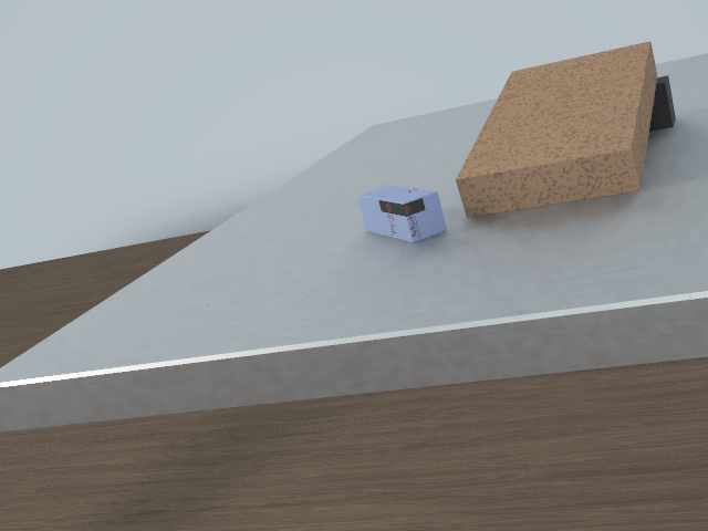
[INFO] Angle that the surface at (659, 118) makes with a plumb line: 0°
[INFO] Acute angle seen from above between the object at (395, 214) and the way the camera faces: 20°
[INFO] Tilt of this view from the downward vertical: 76°
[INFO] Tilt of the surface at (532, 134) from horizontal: 11°
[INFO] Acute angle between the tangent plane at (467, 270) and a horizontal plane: 0°
